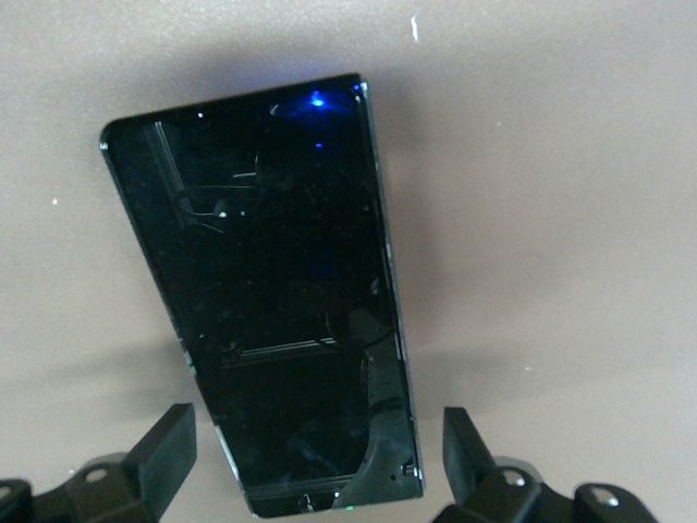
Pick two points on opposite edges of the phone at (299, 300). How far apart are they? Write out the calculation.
Actual span ≈ 6.9 cm
Edges: (173, 324), (395, 283)
Span in pixels = √((395 - 173)² + (324 - 283)²) = 226 px
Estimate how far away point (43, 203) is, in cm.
12.2
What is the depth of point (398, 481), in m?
0.165
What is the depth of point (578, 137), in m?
0.123
